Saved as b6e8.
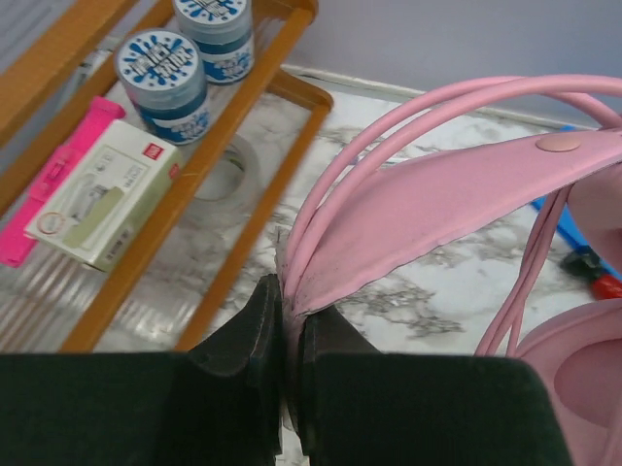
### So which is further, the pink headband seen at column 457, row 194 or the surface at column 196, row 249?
The surface at column 196, row 249

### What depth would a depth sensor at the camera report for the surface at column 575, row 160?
4 inches

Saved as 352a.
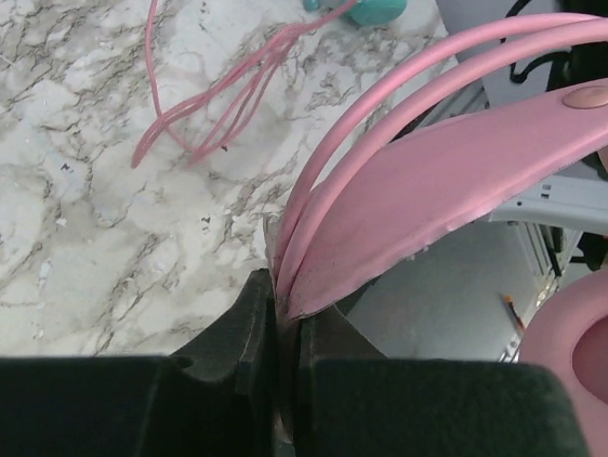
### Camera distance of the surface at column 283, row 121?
20 inches

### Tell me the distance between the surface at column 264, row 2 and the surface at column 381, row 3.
6 inches

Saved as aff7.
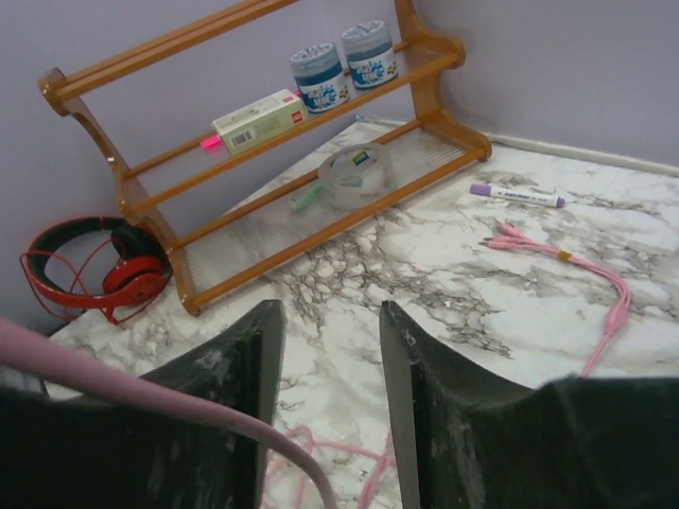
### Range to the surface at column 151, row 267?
24 inches

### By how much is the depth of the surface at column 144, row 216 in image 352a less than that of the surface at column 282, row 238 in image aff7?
9 inches

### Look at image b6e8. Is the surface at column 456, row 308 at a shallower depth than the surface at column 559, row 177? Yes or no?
No

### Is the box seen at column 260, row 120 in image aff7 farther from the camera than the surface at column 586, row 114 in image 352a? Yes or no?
Yes

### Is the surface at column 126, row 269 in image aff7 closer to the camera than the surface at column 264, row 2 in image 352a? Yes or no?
No

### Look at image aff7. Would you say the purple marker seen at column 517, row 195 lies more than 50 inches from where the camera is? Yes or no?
No

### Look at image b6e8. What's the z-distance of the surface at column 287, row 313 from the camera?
4 inches

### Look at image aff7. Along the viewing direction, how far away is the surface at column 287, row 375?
18 inches

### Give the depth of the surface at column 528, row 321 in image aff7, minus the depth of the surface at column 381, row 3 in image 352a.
-4 inches

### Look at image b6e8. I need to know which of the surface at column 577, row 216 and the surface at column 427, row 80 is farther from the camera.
The surface at column 427, row 80

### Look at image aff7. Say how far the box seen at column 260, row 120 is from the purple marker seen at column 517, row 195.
14 inches

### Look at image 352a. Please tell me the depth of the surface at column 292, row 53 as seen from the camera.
20 inches

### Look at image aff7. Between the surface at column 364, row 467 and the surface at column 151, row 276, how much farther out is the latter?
10 inches

